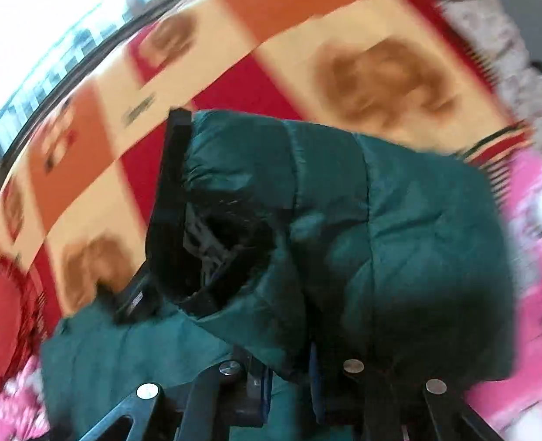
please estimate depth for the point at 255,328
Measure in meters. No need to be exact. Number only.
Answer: 0.08
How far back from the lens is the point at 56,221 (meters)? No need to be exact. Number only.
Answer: 0.39
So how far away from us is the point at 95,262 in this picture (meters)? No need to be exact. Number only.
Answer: 0.37
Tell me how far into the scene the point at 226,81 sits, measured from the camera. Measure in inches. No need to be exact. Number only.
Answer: 13
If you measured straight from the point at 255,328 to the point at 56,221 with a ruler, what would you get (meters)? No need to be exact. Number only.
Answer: 0.51
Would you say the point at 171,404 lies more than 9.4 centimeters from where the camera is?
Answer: no
